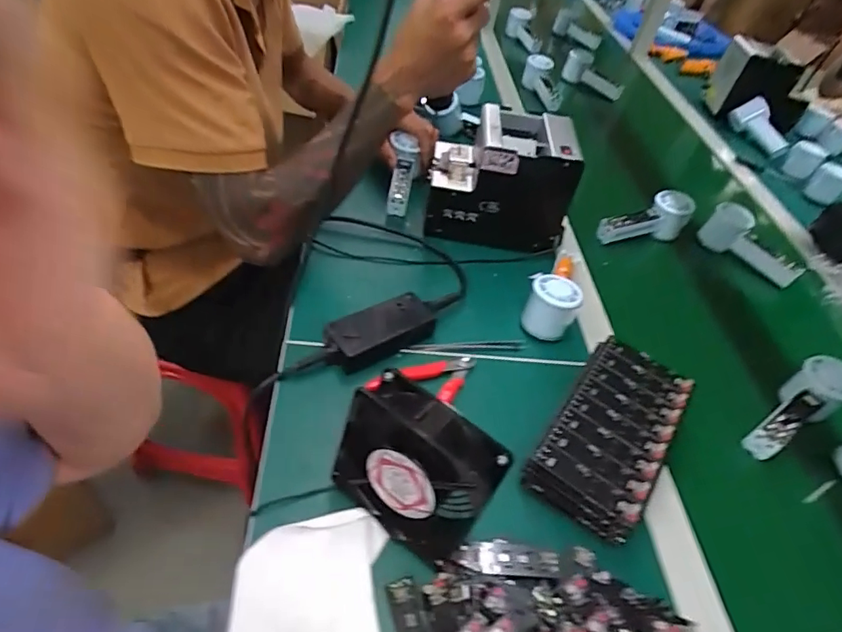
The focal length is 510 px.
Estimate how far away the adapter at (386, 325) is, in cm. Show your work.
Endpoints: (327, 345), (427, 306)
True size ≈ 11.6 cm
Apparent size = √((427 - 327)² + (345 - 306)²) = 107 px
Distance from the camera = focal length · true size / apparent size = 510 · 11.6 / 107 = 55.3 cm
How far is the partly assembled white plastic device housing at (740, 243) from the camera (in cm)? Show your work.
Endpoints: (708, 218), (805, 271)
True size ≈ 16.8 cm
Apparent size = √((805 - 708)² + (271 - 218)²) = 111 px
Distance from the camera = focal length · true size / apparent size = 510 · 16.8 / 111 = 77.2 cm
